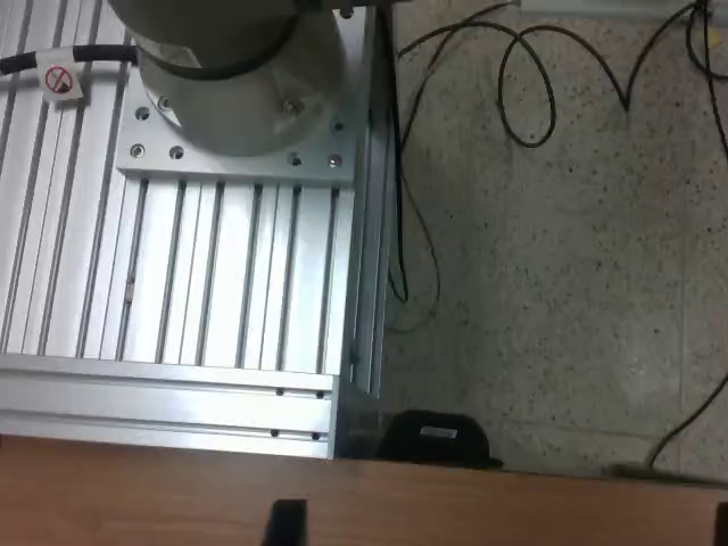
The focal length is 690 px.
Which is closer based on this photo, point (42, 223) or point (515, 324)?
point (42, 223)

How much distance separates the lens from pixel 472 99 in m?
1.385

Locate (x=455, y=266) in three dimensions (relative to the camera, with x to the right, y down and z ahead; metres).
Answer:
(0.176, -0.016, 1.316)

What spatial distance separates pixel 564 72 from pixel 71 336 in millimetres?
1149

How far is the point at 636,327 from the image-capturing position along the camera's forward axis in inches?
50.07

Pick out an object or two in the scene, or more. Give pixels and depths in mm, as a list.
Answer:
- metal stand (205,297): 522 mm

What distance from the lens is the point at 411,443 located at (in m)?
0.841

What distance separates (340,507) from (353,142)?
0.281 metres

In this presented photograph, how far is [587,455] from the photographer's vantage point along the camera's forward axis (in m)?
1.232

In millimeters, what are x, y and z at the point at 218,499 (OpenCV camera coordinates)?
(-113, 176, 549)

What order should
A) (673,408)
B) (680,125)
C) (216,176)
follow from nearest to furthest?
1. (216,176)
2. (673,408)
3. (680,125)

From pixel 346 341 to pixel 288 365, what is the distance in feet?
0.151

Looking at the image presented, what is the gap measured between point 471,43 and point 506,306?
54.0 centimetres

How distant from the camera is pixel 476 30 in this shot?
141.4 cm

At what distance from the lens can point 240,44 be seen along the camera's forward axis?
406 millimetres

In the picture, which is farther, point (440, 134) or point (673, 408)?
point (440, 134)

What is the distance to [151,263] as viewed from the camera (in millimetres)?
529

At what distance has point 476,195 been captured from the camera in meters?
1.343
